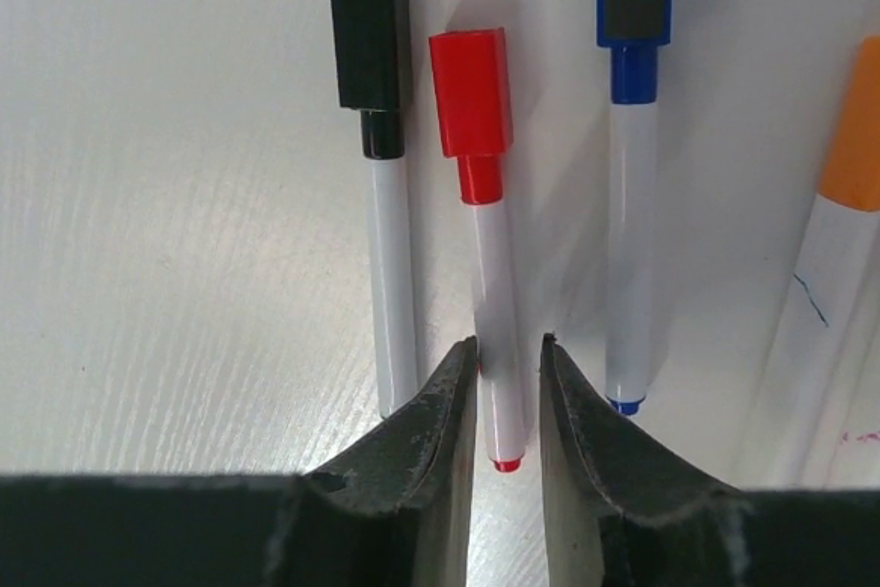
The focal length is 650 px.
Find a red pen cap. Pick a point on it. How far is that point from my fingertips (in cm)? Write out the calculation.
Where the fingertips would meet: pixel (508, 354), depth ≈ 14.9 cm
Red pen cap: pixel (468, 53), depth ≈ 12.1 cm
Forward = object depth − fingertip depth = 12.1 − 14.9 = -2.8 cm
Right of the fingertips ≈ -0.7 cm
Down from the fingertips ≈ -5.9 cm
Distance = √(forward² + right² + down²) = √((-2.8)² + (-0.7)² + (-5.9)²) = 6.6 cm
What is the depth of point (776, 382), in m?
0.14
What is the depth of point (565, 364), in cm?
12.6
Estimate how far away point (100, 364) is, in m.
0.19
